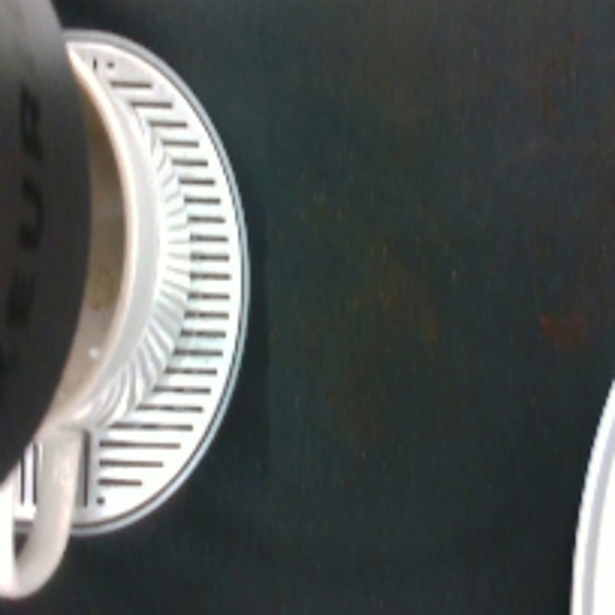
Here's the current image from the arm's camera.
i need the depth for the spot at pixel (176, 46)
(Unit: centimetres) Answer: 36.4 cm.
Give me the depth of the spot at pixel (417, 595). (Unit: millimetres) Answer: 355 mm.
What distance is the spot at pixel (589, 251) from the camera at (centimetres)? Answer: 35.8 cm.
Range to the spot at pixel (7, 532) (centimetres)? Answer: 25.8 cm.
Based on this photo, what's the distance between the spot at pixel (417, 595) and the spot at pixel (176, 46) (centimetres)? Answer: 21.2 cm.
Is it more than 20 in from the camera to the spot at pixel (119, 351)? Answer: No.
